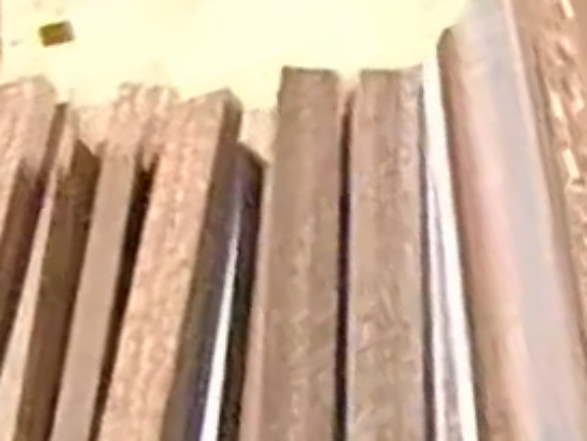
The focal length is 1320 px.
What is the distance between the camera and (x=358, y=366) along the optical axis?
2.234 ft

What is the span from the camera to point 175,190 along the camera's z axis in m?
0.810

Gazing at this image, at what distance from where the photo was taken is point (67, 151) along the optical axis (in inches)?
33.38

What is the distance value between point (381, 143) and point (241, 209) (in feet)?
0.321

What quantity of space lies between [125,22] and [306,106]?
0.261 metres

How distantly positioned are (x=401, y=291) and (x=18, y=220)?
25.7 centimetres

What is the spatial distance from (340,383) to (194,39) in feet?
1.295

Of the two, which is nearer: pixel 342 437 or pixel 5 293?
pixel 342 437

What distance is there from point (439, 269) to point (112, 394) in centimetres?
20.3

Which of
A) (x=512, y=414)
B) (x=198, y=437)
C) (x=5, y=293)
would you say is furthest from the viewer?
(x=5, y=293)

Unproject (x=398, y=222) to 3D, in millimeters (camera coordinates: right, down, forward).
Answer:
(57, 1, 717)

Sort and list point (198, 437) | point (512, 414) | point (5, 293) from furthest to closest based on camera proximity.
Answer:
point (5, 293), point (198, 437), point (512, 414)

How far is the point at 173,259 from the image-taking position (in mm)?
787

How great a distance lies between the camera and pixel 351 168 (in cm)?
74.8

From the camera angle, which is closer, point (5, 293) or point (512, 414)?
point (512, 414)

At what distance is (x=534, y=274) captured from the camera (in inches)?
25.53

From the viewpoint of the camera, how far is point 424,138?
737 mm

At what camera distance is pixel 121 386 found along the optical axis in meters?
0.753

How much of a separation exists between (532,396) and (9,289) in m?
0.332

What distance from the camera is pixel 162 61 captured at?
99.0cm

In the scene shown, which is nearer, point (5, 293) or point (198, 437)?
point (198, 437)

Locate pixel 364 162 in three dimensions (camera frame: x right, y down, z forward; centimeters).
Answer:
(4.0, -3.3, 74.9)

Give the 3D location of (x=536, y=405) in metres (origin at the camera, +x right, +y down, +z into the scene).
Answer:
(0.116, 0.088, 0.617)
